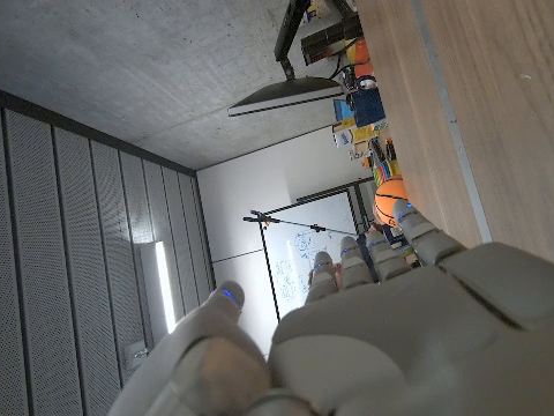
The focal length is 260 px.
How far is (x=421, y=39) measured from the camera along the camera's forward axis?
274 millimetres

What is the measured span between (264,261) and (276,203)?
507 mm

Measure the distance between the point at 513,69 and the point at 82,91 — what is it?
1.82 meters

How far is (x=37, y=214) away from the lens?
4.386 ft

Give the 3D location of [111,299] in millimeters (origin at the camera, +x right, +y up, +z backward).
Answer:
(-934, -485, -1540)

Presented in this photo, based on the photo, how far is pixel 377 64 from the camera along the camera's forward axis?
0.48 meters

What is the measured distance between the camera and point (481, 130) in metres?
0.20

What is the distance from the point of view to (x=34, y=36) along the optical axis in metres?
1.15

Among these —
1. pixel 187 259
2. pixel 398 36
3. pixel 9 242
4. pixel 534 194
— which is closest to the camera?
pixel 534 194

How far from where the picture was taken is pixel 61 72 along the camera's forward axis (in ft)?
4.38

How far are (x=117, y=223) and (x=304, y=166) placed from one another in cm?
150.3

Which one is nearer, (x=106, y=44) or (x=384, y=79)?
(x=384, y=79)

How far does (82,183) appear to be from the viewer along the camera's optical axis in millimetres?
1598

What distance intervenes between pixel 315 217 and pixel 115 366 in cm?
150.0

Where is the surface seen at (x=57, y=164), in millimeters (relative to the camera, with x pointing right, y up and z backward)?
(-1156, 207, -1496)

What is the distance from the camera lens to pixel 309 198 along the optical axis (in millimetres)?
2245

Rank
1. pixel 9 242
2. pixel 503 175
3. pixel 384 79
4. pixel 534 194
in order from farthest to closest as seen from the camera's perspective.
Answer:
pixel 9 242 → pixel 384 79 → pixel 503 175 → pixel 534 194

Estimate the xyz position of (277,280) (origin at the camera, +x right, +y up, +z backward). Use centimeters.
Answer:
(1.5, -54.1, -206.5)

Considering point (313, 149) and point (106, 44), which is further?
point (313, 149)

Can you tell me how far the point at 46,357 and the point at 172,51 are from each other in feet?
4.58

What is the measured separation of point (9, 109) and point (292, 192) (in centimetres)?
177.7

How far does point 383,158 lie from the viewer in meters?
0.98

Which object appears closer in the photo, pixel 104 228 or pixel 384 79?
pixel 384 79
